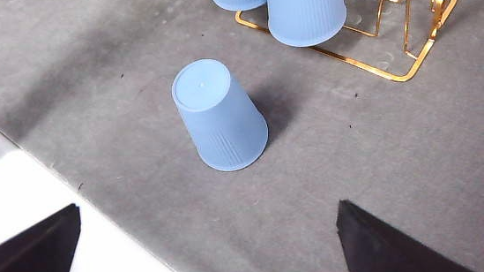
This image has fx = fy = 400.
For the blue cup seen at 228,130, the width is 7 centimeters.
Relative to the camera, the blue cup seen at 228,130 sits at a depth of 37 centimeters.
